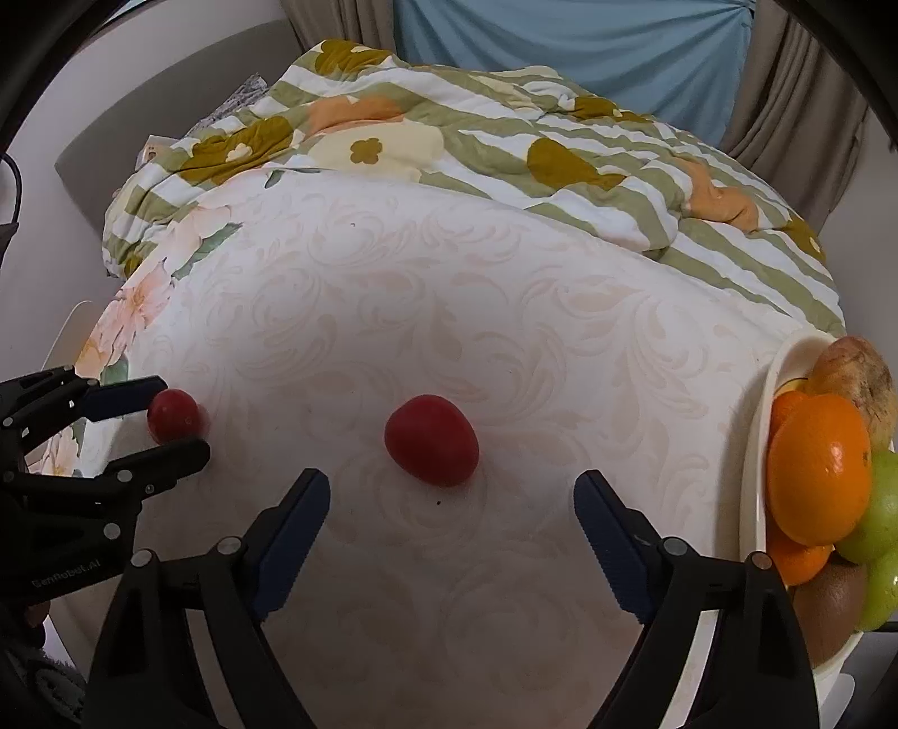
### How wide is the small red fruit near x=428, y=436, so I know how far to open the claw?
[1] 0.8 cm
[2] 3.4 cm
[3] 1.6 cm
[2] 3.4 cm

